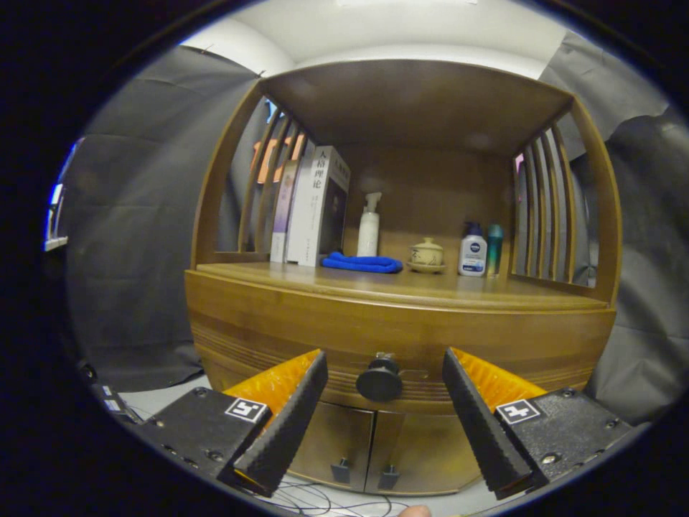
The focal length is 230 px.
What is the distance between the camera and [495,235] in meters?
0.45

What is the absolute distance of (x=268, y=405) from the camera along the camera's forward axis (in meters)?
0.08

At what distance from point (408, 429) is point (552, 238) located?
0.40 metres

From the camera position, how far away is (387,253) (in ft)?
1.80

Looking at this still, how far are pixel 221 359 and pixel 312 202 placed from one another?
1.119ft

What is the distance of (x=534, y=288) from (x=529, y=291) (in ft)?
0.15

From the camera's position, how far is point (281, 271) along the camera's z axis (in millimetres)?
316

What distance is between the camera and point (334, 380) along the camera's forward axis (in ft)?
0.67

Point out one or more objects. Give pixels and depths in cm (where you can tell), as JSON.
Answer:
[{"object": "teal bottle", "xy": [494, 249], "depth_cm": 45.3}, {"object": "wooden countertop", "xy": [428, 287]}, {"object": "white pump bottle", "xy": [369, 226], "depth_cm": 51.0}, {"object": "folded blue cloth", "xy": [362, 263], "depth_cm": 41.7}, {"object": "small lidded ceramic pot", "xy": [426, 254], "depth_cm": 44.6}]

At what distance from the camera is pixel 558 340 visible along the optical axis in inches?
5.45

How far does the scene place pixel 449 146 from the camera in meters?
0.47

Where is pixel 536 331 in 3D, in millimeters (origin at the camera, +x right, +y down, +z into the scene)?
(173, 79, 148)

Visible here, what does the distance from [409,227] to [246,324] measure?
0.43 meters

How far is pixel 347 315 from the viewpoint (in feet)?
0.65

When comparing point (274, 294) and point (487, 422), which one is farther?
point (274, 294)

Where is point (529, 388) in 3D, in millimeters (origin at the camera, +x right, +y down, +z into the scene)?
(81, 71, 63)

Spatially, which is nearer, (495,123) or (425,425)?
(425,425)

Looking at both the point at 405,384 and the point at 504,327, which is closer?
the point at 504,327
